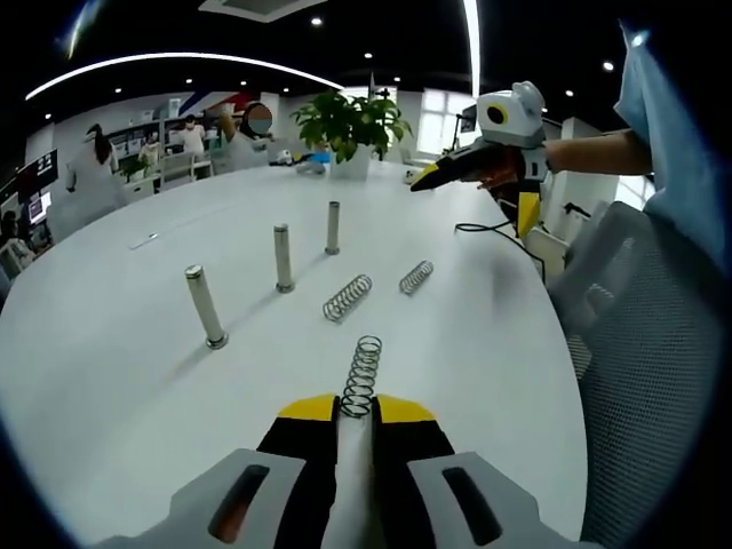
Measure point [296, 241] to point [165, 267], straight line.
A: 0.173 m B: 0.069 m C: 0.275 m D: 0.109 m
=> A: 0.173 m
Distance between point [200, 332] and point [325, 288] please
A: 0.308 m B: 0.509 m C: 0.186 m D: 0.112 m
=> D: 0.112 m
Which is nearer to the camera, would you say: point [165, 267] or point [265, 197]?
A: point [165, 267] B: point [265, 197]
=> A: point [165, 267]
